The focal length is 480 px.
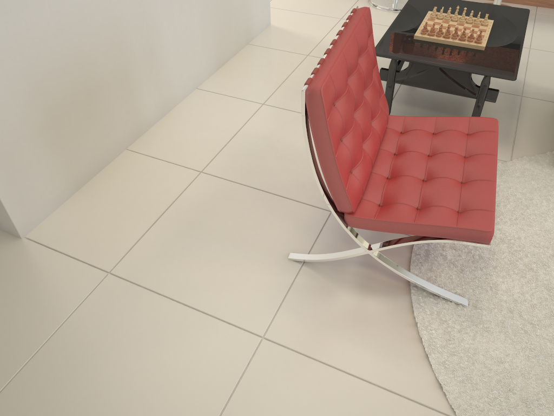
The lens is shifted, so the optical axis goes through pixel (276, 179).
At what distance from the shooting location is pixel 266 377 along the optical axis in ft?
5.23

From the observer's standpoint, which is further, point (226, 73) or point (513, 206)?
point (226, 73)

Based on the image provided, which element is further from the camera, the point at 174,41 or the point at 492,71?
the point at 174,41

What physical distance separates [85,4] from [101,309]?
4.22ft

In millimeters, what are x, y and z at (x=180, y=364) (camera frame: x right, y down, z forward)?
(-328, 632, 1637)

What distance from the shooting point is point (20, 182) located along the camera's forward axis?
6.60 ft

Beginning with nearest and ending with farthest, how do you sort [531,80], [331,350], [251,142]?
[331,350], [251,142], [531,80]

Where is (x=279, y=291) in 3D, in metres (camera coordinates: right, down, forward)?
(0.01, 0.43, 1.86)

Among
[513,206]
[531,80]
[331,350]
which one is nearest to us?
[331,350]

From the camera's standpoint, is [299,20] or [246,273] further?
[299,20]

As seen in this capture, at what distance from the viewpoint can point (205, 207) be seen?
2224mm

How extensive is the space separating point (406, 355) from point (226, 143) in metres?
1.43

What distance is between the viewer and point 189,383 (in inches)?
62.5

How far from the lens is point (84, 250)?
2039 millimetres

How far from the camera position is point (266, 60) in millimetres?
3319

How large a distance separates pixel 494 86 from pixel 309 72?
1162 mm

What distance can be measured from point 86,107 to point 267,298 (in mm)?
1232

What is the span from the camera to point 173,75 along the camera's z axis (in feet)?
9.17

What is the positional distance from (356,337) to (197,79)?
1956mm

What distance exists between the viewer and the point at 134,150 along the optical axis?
257cm

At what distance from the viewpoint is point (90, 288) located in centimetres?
189

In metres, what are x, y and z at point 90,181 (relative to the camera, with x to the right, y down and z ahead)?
(-0.93, 0.01, 2.38)

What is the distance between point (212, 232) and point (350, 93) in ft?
2.87
